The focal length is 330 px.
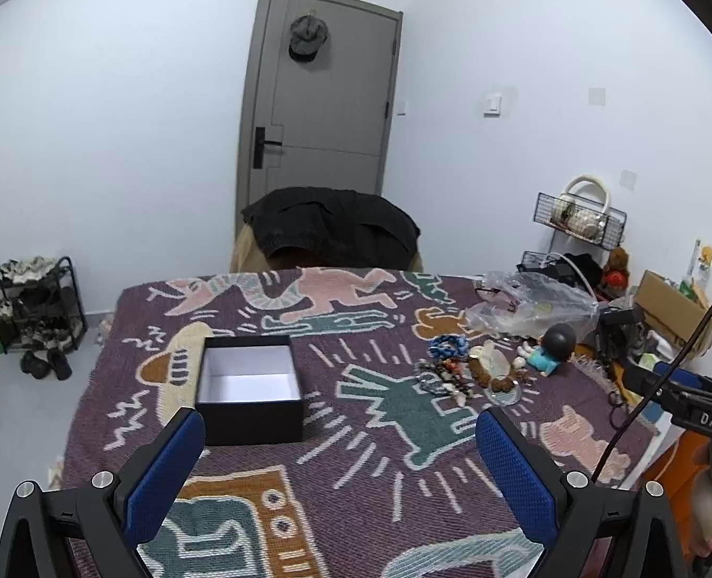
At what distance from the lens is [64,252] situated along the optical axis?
125.5cm

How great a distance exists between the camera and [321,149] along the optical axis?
1.720 m

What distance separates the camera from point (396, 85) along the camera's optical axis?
170.2 cm

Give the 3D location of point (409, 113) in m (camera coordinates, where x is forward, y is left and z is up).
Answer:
(1.627, -0.310, 0.997)

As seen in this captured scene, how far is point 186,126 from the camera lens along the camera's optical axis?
1.356 meters

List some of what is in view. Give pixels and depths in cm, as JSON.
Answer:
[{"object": "patterned table cloth", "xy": [362, 475], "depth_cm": 26.8}, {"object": "open black box", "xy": [249, 385], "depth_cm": 35.9}]

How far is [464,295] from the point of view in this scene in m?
0.713

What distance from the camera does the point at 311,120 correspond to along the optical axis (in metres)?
1.620

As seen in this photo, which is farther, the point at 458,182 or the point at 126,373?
the point at 458,182

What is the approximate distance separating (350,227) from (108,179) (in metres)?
1.388

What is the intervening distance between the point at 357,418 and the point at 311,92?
173.9 centimetres

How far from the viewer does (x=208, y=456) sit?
0.842 ft

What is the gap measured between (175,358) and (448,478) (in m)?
0.366

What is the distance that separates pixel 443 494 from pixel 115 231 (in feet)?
6.087

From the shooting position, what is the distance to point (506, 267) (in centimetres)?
115.7

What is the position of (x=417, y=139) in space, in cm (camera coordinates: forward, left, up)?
(159.1, -33.4, 80.5)

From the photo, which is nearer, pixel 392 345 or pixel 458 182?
pixel 392 345
